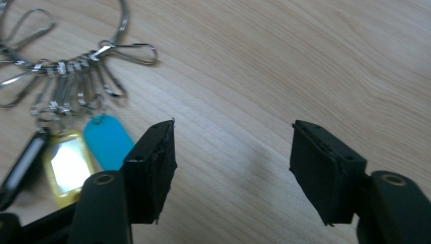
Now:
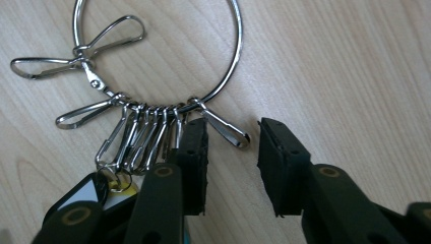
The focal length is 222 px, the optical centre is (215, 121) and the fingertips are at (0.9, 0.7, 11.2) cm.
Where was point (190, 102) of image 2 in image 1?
[101, 45]
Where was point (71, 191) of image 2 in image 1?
[22, 153]
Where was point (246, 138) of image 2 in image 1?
[153, 54]
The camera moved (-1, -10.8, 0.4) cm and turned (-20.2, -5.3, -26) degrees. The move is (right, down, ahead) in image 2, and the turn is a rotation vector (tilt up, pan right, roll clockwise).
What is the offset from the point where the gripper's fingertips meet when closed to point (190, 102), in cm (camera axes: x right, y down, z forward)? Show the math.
In image 1: (101, 45)
Lens distortion: small
With the camera's turn undone = (101, 45) rotated by (20.2, 5.3, 26) degrees = (173, -103)
Shift in y = -103 - 102 = -205 px
Pixels from centre = -103 - 121 = -224 px
Depth = (focal length * move down - pixels from centre * move ahead) / shift = (222 * (-10.8) - (-224) * 0.4) / (-205) = (-2397.6 - (-89.6)) / (-205) = -2308 / (-205) = 11.3 cm
Right of the camera = (x - centre x) * depth / focal length = (190 - 215) * 11.3 / 222 = -1.3 cm
Down from the camera = (y - centre y) * depth / focal length = (102 - 121) * 11.3 / 222 = -1.0 cm
From the fingertips = (right, down, depth) - fingertips = (-1.3, -1.0, 11.3) - (0.9, 0.7, 11.2) = (-2.2, -1.7, 0.1) cm
If I closed now, would that point be between the fingertips? maybe
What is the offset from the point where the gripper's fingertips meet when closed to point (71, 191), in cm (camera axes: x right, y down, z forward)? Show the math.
In image 1: (22, 153)
Lens distortion: small
With the camera's turn undone = (22, 153) rotated by (20.2, 5.3, 26) degrees = (65, -8)
Shift in y = -8 - 191 = -199 px
Pixels from centre = -8 - 121 = -129 px
Depth = (focal length * move down - pixels from centre * move ahead) / shift = (222 * (-10.8) - (-129) * 0.4) / (-199) = (-2397.6 - (-51.6)) / (-199) = -2346 / (-199) = 11.8 cm
Right of the camera = (x - centre x) * depth / focal length = (71 - 215) * 11.8 / 222 = -7.7 cm
Down from the camera = (y - centre y) * depth / focal length = (191 - 121) * 11.8 / 222 = 3.7 cm
From the fingertips = (right, down, depth) - fingertips = (-7.7, 3.7, 11.8) - (0.9, 0.7, 11.2) = (-8.6, 3.0, 0.6) cm
If I closed now, would that point be between the fingertips? no
